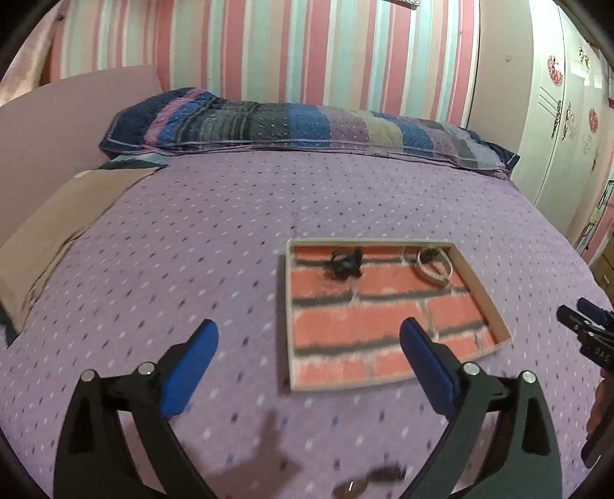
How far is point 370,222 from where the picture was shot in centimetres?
49.9

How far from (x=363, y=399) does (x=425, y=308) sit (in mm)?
178

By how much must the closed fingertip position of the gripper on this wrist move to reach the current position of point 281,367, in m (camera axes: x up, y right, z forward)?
(-0.103, -0.031, 0.125)

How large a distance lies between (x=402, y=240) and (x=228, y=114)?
95.4cm

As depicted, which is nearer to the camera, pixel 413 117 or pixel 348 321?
pixel 348 321

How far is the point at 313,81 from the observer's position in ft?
4.015

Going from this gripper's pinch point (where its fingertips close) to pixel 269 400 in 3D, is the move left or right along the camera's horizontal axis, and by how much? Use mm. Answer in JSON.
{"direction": "left", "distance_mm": 41}

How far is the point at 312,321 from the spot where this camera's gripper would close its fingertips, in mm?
189

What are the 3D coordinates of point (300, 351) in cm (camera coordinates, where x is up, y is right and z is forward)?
(-12.3, -0.8, 27.5)

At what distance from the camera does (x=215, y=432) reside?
0.182 metres

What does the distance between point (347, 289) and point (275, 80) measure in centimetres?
145.7

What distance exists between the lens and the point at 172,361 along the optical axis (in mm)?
72

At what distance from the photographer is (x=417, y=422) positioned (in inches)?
7.76

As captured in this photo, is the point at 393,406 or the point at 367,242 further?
the point at 367,242

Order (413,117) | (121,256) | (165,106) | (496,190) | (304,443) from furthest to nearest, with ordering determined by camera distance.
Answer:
(413,117), (165,106), (496,190), (121,256), (304,443)

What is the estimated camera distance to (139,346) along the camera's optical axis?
243 millimetres

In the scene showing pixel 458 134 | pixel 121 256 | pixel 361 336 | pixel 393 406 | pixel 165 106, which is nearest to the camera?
pixel 393 406

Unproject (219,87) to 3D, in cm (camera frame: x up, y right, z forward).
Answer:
(108.6, -58.2, 121.1)

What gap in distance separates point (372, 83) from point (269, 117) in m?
0.857

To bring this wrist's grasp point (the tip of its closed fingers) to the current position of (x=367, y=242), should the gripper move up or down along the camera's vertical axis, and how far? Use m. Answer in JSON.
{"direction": "up", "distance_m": 0.052}

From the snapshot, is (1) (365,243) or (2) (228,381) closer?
(2) (228,381)

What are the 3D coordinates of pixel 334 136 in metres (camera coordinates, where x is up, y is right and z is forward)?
(0.467, 0.108, 0.875)

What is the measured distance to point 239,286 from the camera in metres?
0.349

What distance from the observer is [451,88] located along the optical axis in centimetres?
116.3

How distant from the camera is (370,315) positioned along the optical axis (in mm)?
320

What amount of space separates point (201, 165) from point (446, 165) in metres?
1.070

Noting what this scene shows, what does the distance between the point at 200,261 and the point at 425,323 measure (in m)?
0.381
